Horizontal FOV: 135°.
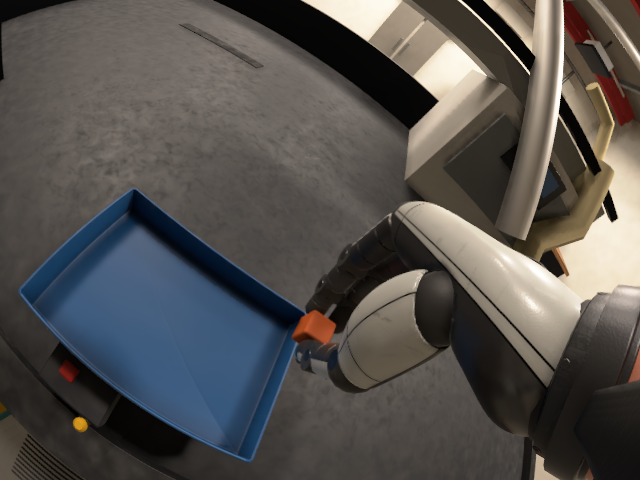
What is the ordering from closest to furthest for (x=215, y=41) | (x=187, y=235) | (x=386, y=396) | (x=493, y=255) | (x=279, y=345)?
1. (x=493, y=255)
2. (x=187, y=235)
3. (x=279, y=345)
4. (x=386, y=396)
5. (x=215, y=41)

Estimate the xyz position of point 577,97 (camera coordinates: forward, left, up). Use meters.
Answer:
(3.571, -5.934, 3.284)

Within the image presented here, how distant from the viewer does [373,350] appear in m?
0.11

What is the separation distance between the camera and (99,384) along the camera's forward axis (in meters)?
0.26

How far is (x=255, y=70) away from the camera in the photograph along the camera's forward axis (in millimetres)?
1133

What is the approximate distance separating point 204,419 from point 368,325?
0.36 metres

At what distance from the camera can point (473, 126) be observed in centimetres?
101.3

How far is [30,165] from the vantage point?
0.37 m

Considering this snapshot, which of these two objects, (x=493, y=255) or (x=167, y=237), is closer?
(x=493, y=255)

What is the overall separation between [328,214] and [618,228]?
5.38m

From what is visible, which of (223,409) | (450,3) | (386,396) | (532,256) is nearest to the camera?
(223,409)

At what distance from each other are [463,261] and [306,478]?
1.891 feet

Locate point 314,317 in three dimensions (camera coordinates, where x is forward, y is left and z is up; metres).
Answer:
(0.223, 0.005, -0.066)

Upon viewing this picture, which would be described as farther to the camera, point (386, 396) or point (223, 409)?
point (386, 396)

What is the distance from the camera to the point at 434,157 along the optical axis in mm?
1182

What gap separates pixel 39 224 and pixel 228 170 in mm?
521

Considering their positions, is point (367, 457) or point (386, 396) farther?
point (386, 396)

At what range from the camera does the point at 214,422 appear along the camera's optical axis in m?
0.32

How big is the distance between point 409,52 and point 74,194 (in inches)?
242.78

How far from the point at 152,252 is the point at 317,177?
24.73 inches

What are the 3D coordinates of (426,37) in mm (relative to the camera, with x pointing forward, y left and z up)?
(4213, -2207, 4197)

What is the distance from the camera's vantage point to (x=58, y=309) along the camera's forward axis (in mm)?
262

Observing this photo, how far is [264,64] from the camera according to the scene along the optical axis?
1.23m
